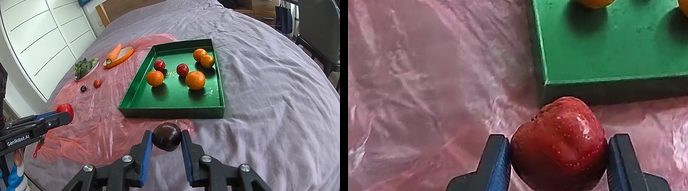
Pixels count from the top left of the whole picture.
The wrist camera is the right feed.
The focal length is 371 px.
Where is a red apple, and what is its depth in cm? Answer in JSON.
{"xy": [560, 157], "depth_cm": 10.8}
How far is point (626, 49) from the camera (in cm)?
31.0
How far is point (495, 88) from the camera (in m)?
0.256
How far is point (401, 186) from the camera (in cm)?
22.0
